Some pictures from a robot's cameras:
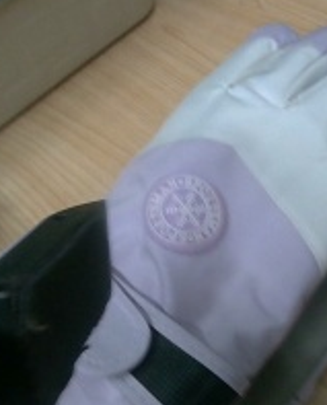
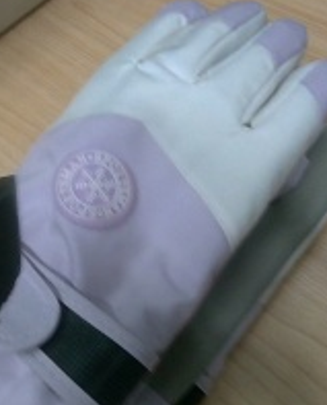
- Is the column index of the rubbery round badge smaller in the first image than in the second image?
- No.
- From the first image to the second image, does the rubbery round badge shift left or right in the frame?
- Left.
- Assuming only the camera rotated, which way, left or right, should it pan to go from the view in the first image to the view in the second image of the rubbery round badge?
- Right.
